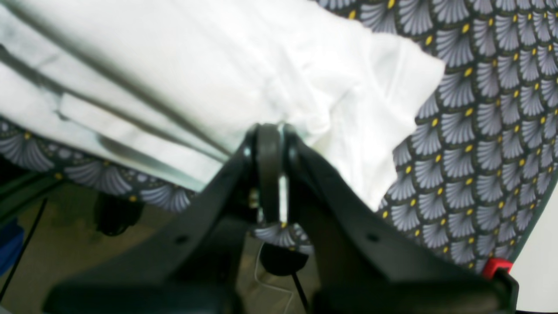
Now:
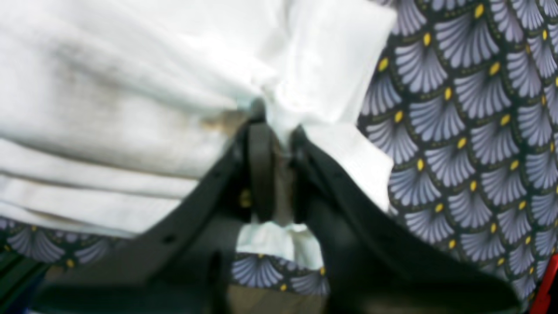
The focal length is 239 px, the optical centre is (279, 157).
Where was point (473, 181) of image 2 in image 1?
[441, 188]
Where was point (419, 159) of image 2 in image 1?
[409, 166]
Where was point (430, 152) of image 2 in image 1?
[419, 163]
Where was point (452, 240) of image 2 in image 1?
[418, 230]
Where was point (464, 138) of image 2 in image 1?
[439, 155]
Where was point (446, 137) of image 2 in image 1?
[429, 153]
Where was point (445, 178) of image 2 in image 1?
[423, 182]
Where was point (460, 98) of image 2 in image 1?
[442, 127]
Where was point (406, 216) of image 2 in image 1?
[392, 208]
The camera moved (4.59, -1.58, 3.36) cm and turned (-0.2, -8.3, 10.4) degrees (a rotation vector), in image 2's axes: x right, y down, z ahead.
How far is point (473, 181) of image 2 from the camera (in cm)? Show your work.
In image 1: (441, 188)
Lens distortion: small
With the camera's turn undone = (441, 188) rotated by (0.2, 8.3, -10.4) degrees = (501, 154)
Shift in x = 501 − 473 = 28 px
Pixels from centre = 501 − 279 = 222 px
Depth = (focal length × move right − pixels from centre × move ahead) / shift = (239 × 4.59 − 222 × 3.36) / 28 = (1097.01 − 745.92) / 28 = 351.09 / 28 = 12.5 cm
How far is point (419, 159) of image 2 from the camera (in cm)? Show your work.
In image 1: (409, 166)
Lens distortion: small
With the camera's turn undone = (409, 166) rotated by (0.2, 8.3, -10.4) degrees = (457, 137)
Shift in x = 457 − 419 = 38 px
Pixels from centre = 457 − 279 = 178 px
Depth = (focal length × move right − pixels from centre × move ahead) / shift = (239 × 4.59 − 178 × 3.36) / 38 = (1097.01 − 598.08) / 38 = 498.93 / 38 = 13.1 cm
